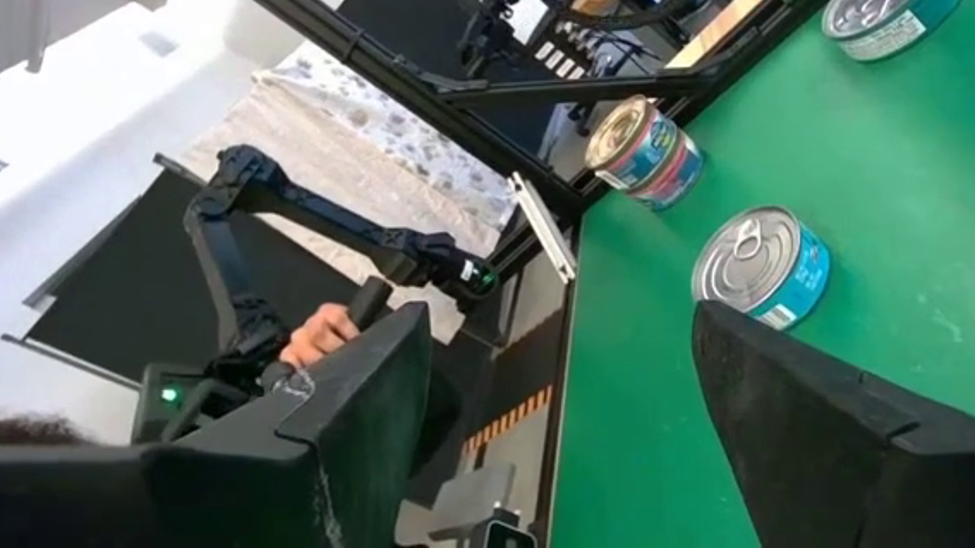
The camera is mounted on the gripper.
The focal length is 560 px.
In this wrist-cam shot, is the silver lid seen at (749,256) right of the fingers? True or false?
true
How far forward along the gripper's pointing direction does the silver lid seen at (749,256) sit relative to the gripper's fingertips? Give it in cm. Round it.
24
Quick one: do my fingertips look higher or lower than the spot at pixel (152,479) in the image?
higher
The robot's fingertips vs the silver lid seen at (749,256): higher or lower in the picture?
lower
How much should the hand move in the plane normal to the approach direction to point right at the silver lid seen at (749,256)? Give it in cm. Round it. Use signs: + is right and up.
[14, -9]
